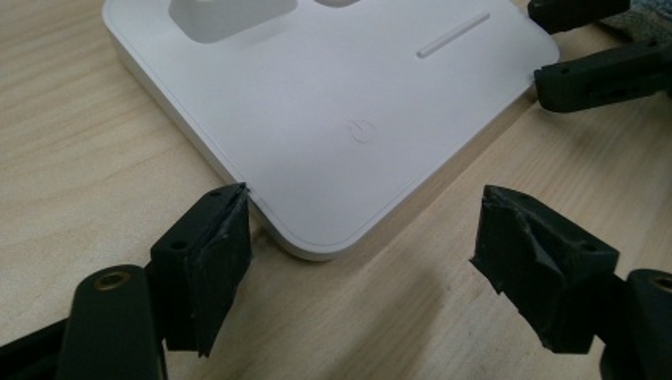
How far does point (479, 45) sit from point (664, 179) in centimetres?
10.3

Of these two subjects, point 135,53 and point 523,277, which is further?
point 135,53

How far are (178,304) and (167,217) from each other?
52 mm

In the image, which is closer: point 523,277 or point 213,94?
point 523,277

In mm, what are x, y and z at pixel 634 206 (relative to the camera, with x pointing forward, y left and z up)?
(142, -125, -7)

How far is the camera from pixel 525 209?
0.250 feet

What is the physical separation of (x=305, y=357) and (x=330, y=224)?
0.038 m

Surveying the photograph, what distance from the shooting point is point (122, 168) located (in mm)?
111

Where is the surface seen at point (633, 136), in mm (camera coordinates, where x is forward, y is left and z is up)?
(163, -142, 26)

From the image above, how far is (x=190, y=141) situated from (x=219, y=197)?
4.7 centimetres

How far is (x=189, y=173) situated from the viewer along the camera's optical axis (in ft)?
0.374

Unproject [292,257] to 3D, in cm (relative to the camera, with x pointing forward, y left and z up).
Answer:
(10.7, 1.4, -2.1)

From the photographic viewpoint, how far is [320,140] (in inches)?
4.02

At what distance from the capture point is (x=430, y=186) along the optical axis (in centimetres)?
12.9

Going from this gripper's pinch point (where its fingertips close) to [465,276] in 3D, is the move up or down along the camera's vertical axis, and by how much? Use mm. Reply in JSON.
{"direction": "down", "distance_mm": 21}

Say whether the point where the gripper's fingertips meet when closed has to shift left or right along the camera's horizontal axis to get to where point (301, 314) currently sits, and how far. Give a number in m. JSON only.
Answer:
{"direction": "left", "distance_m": 0.019}

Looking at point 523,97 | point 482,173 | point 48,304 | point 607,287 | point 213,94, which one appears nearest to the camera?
point 607,287

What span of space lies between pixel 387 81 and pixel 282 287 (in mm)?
85

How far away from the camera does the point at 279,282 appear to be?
10.3 centimetres

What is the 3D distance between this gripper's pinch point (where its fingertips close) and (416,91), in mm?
55

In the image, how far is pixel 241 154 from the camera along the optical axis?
0.095 m

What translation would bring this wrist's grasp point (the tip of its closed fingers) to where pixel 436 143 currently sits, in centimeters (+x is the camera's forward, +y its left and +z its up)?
(0.6, -2.5, 2.4)

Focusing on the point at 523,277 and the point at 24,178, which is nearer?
the point at 523,277

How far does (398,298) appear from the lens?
107 mm

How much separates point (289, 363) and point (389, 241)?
0.158 ft

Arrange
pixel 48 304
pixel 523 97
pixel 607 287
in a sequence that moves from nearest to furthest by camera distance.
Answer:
pixel 607 287 → pixel 48 304 → pixel 523 97

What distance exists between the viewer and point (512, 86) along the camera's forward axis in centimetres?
14.8
